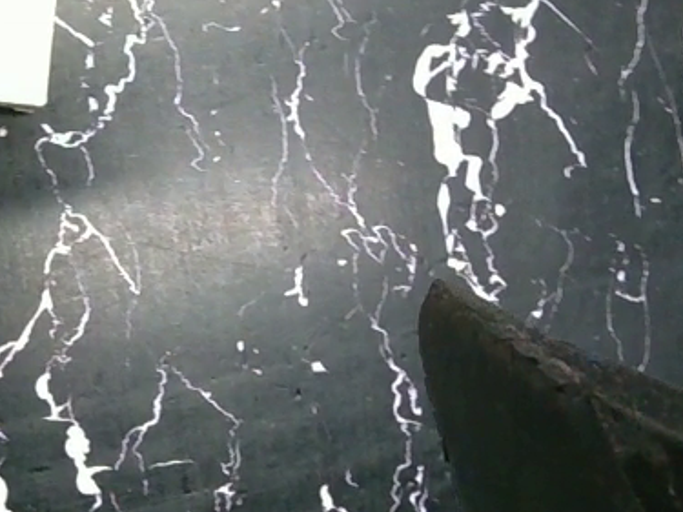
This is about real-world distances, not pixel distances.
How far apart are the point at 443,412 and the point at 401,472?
21.7 centimetres

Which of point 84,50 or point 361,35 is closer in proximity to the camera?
point 84,50

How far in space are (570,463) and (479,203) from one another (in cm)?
24.3

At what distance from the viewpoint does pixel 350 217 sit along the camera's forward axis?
0.31m

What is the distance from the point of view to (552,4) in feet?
1.07

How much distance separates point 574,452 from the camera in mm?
95

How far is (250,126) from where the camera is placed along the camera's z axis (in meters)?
0.28

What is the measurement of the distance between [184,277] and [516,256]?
143mm

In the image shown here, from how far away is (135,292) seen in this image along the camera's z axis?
27.9 cm

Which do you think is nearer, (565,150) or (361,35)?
(361,35)

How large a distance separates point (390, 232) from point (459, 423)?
0.620 ft

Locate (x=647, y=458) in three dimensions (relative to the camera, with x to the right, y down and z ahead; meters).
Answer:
(0.028, 0.019, 0.081)

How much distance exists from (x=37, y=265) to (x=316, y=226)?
10.5 centimetres

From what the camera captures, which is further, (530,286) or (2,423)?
(530,286)

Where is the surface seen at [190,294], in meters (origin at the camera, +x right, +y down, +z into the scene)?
(-0.056, 0.014, 0.288)

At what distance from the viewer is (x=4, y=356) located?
263mm

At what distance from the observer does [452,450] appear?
0.456 ft

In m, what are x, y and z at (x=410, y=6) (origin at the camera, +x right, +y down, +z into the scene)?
(0.025, -0.094, 0.299)

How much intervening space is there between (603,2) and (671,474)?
296mm

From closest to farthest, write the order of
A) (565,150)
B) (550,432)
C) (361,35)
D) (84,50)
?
(550,432), (84,50), (361,35), (565,150)

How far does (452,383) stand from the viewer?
0.449 feet

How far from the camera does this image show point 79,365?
276mm

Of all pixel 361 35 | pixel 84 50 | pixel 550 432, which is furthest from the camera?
pixel 361 35
